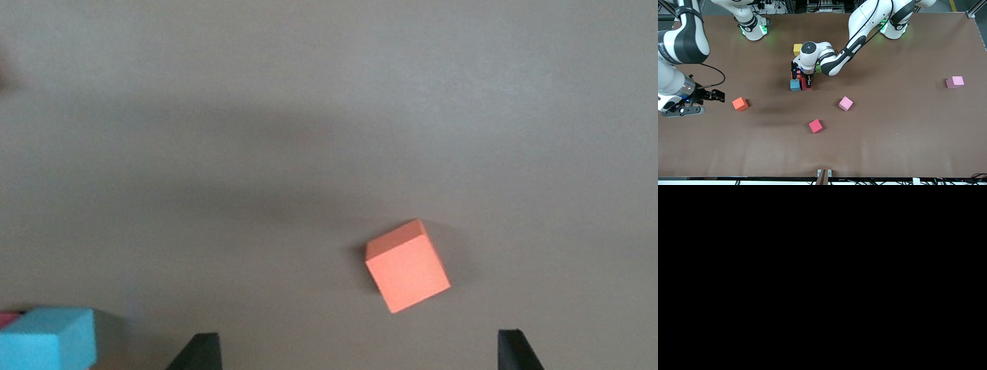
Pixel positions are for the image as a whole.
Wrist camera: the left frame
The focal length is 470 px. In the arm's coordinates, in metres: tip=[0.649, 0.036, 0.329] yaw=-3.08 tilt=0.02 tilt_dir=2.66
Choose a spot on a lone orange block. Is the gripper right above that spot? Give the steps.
Lone orange block: at (408, 265)
Spot straight below the gripper: (373, 183)
Gap right in the image ≈ 0.033 m
Gap up in the image ≈ -0.070 m
Image right, in the arm's axes = (cos(yaw), sin(yaw)) = (cos(-3.08), sin(-3.08)) = (-0.998, -0.062)
Image up, in the arm's axes = (-sin(yaw), cos(yaw)) = (0.062, -0.998)
Move = gap right · image right + gap up · image up = 0.033 · (-0.998, -0.062) + (-0.070) · (0.062, -0.998) = (-0.037, 0.068) m
New position = tip + move = (0.649, 0.036) + (-0.037, 0.068) = (0.612, 0.104) m
Distance to move = √((-0.037)² + 0.068²) = 0.077 m
Lined up (within 0.02 m)? 0.077 ≥ 0.02, so no
